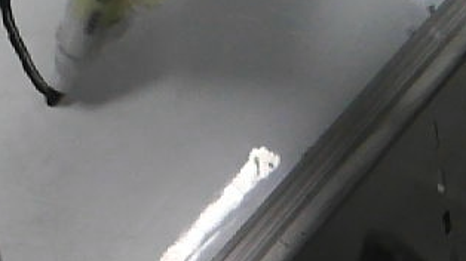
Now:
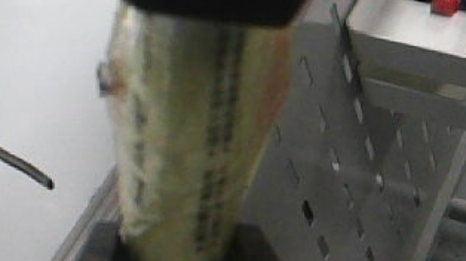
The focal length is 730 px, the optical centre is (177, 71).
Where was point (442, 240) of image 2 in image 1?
out of view
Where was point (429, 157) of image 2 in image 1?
out of view
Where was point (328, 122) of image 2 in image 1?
out of view
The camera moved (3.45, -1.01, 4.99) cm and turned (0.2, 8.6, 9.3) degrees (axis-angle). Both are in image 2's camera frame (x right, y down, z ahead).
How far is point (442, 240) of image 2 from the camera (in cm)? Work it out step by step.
In image 1: out of view, so can't triangulate
Depth: about 107.4 cm
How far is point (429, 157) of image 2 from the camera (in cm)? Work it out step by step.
In image 1: out of view, so can't triangulate
Depth: about 63.8 cm
